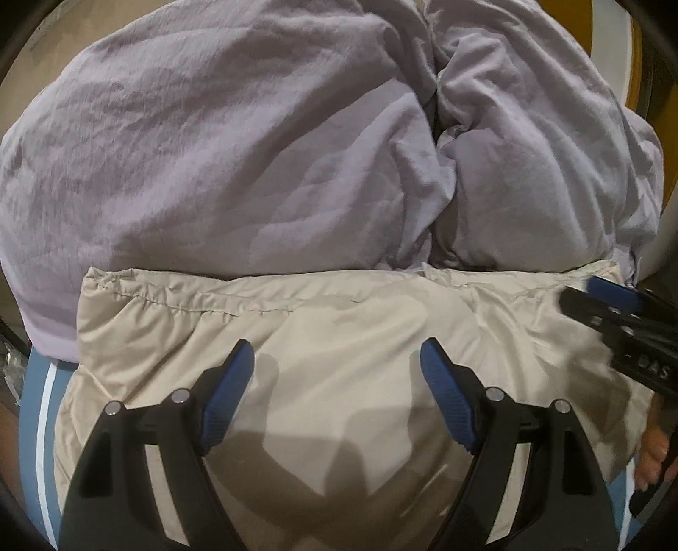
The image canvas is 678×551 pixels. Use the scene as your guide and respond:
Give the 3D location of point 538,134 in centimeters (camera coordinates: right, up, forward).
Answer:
(20.8, 14.9, 17.7)

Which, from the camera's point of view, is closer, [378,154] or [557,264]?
[378,154]

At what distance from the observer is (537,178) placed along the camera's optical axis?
0.657 feet

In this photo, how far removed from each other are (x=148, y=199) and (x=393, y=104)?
21.0 centimetres

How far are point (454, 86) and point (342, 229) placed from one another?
184 mm

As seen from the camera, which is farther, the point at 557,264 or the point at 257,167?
the point at 557,264

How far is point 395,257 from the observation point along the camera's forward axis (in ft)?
0.94

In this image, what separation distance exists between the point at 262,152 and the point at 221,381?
142 millimetres

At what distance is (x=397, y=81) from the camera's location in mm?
191

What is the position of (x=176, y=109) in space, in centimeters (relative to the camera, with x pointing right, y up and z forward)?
(-10.4, 10.8, 11.6)

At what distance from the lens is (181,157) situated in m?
0.14

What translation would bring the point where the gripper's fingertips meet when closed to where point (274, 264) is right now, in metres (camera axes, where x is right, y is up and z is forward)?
(-0.054, 0.046, 0.089)

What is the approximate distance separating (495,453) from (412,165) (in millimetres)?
219

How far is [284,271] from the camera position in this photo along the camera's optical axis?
229 mm

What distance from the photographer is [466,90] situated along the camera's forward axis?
178 mm

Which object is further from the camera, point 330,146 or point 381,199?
point 381,199

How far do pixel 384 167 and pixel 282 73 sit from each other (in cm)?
11.7

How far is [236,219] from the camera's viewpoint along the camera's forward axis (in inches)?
7.02

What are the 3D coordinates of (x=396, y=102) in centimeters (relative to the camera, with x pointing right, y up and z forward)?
(5.2, 15.4, 18.7)

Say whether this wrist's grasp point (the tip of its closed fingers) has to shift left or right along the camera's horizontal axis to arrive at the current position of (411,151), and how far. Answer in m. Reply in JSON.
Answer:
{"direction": "right", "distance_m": 0.065}

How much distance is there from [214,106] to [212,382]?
6.27 inches

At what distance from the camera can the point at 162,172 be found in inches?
5.29

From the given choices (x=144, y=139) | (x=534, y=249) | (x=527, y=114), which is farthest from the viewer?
(x=534, y=249)

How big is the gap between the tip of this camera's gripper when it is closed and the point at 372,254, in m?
0.15

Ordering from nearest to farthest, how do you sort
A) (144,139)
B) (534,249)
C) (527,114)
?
(144,139), (527,114), (534,249)

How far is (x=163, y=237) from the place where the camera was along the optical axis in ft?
0.52
